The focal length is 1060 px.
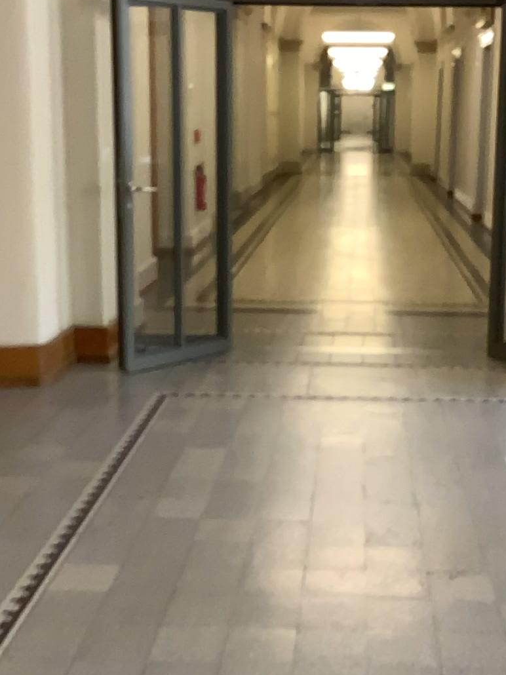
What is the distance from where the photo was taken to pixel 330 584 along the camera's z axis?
3.40 meters

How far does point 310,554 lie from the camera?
3619 millimetres

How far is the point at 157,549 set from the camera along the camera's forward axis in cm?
368

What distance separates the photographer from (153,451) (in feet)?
15.3

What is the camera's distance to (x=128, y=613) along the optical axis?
3233mm

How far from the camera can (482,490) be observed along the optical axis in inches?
164

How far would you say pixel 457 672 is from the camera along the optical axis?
2857mm

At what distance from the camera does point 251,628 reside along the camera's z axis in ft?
10.3
